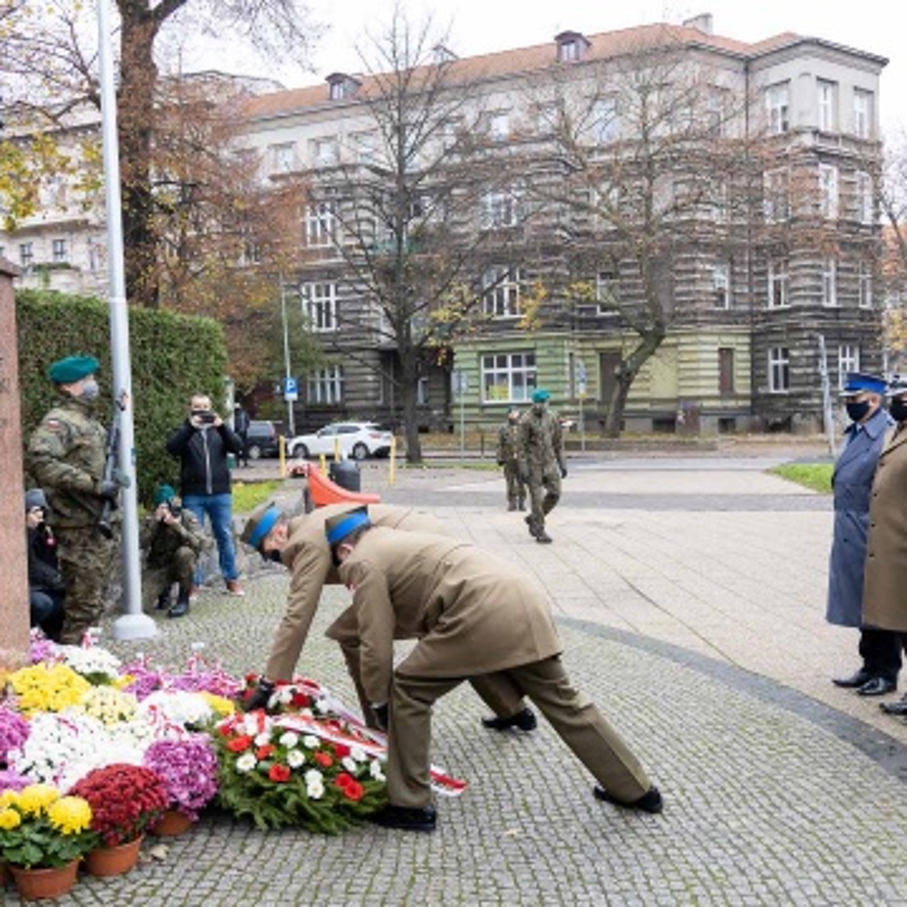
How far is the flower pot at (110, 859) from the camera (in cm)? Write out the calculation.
Edges: (84, 866), (141, 851)
Actual size ≈ 22.0 cm
Size in pixels = √((141 - 84)² + (866 - 851)²) = 59 px
Focal length ≈ 1190 px
Depth = focal length · actual size / size in pixels = 1190 · 22.0 / 59 = 443.7 cm
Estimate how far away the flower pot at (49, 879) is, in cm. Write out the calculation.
Edges: (13, 883), (78, 876)
Actual size ≈ 23.2 cm
Size in pixels = √((78 - 13)² + (883 - 876)²) = 65 px
Depth = focal length · actual size / size in pixels = 1190 · 23.2 / 65 = 424.7 cm
